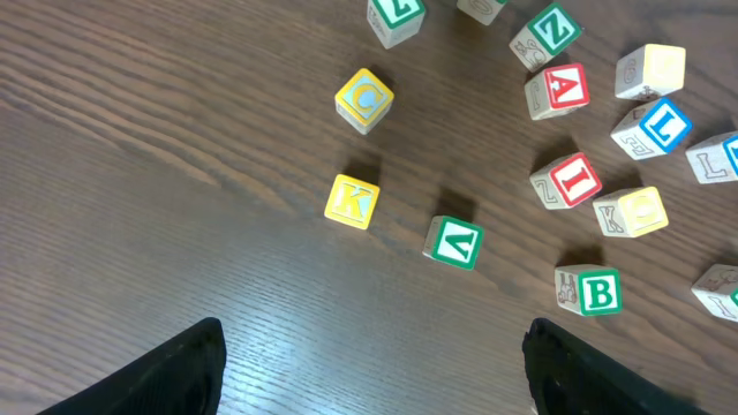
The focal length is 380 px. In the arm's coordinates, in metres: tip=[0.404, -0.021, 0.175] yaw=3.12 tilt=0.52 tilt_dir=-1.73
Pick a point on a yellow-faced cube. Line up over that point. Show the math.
Yellow-faced cube: at (354, 195)
Where the gripper would land: (351, 267)
Offset right in the image ≈ 0.001 m
Offset up in the image ≈ 0.050 m
Image right, in the arm's axes = (cos(yaw), sin(yaw)) = (cos(3.12), sin(3.12)) = (-1.000, 0.022)
Image up, in the arm's axes = (-sin(yaw), cos(yaw)) = (-0.022, -1.000)
Move = offset right · image right + offset up · image up = 0.001 · (-1.000, 0.022) + 0.050 · (-0.022, -1.000) = (-0.002, -0.050) m
New position = tip + move = (0.404, -0.021) + (-0.002, -0.050) = (0.402, -0.071) m
Length of the move = √((-0.002)² + (-0.050)²) = 0.050 m
Lined up to begin with (within 0.02 m)? 0.050 ≥ 0.02, so no
